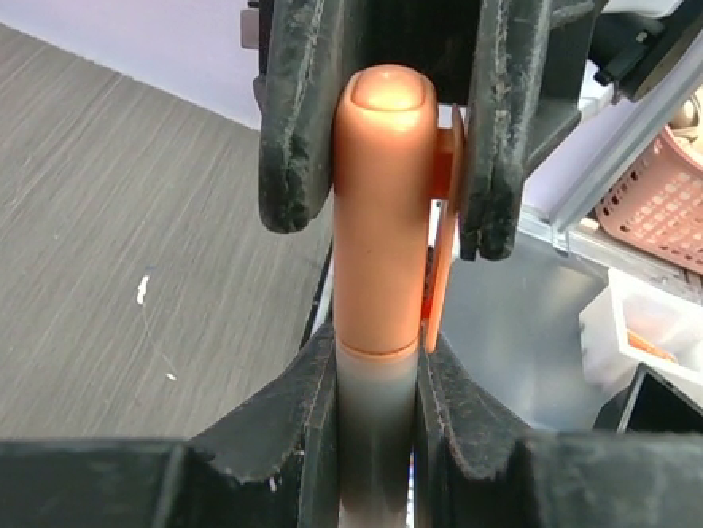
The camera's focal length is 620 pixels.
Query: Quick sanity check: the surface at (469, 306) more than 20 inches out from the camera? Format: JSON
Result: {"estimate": true}
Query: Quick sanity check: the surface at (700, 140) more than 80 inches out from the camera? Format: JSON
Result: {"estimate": false}
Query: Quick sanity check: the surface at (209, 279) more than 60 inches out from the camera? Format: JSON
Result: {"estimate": false}
